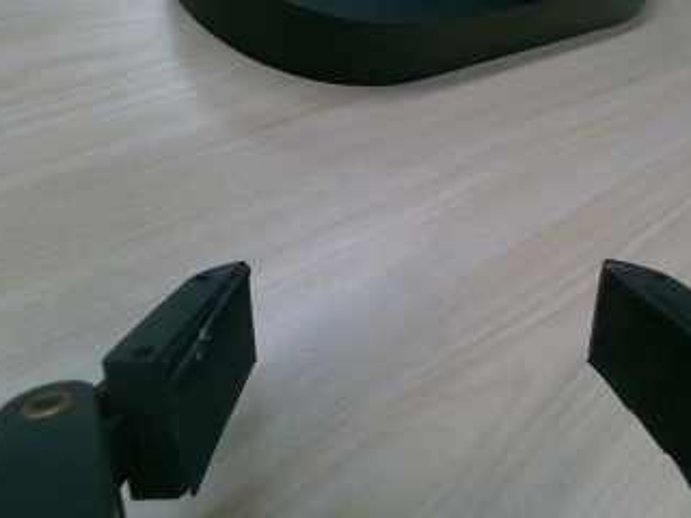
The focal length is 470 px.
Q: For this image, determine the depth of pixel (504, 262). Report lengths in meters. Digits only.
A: 0.163
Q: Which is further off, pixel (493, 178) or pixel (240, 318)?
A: pixel (493, 178)
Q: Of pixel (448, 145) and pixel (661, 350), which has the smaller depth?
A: pixel (661, 350)
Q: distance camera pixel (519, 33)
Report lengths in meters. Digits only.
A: 0.206
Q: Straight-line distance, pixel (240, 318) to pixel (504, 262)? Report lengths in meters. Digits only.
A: 0.105
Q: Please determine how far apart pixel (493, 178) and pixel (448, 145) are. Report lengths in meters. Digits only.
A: 0.022
